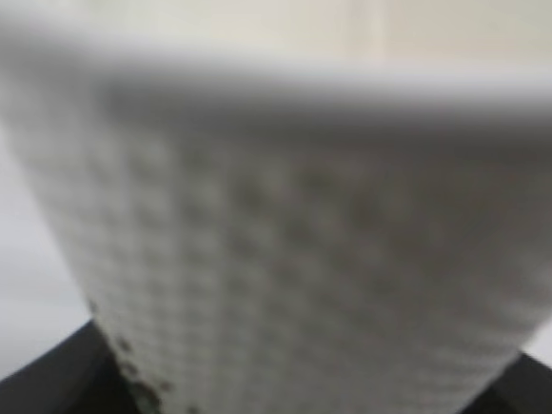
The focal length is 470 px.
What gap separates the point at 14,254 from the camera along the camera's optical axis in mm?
243

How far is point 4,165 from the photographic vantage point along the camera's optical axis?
291mm

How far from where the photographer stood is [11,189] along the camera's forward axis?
277 millimetres

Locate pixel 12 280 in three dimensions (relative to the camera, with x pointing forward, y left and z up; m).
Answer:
(0.232, 0.129, -0.036)

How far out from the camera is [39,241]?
251 millimetres

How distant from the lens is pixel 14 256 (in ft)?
0.80

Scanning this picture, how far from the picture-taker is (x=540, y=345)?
23.2 centimetres

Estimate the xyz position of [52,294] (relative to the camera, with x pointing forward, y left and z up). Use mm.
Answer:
(228, 107, -42)

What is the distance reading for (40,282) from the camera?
0.762 ft

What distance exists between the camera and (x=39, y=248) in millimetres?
247

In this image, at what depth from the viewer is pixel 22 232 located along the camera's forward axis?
0.25 m
